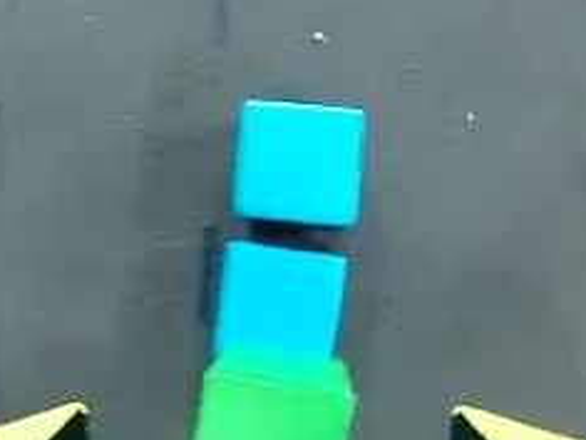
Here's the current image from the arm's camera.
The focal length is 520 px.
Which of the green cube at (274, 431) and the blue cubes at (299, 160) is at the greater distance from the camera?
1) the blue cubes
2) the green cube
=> 1
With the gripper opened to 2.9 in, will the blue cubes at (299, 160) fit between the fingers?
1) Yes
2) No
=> 1
